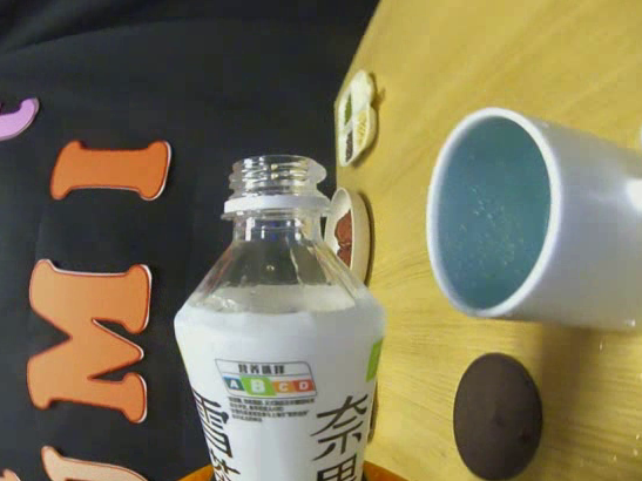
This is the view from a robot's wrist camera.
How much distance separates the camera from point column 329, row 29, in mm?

936 mm.

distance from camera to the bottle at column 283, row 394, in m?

0.079 m.

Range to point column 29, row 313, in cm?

61.5 cm.

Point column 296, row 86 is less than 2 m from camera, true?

Yes.

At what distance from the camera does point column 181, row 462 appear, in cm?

58.5 cm.

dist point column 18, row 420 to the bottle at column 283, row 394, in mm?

879 mm.

